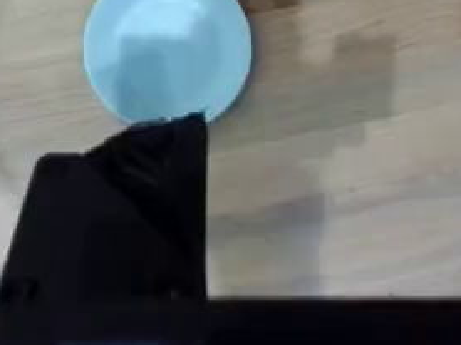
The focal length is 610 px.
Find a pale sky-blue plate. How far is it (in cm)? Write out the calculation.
Pixel: (170, 50)
Edge pixels: (82, 47), (251, 40)
Span in pixels = sqrt((251 - 82)^2 + (47 - 40)^2) = 169 px
Real span ≈ 11.6 cm
Distance from the camera = focal length * real span / span in pixels = 610 * 11.6 / 169 = 41.9 cm
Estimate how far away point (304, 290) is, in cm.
45.6
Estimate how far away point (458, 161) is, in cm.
44.8
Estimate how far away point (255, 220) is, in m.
0.446
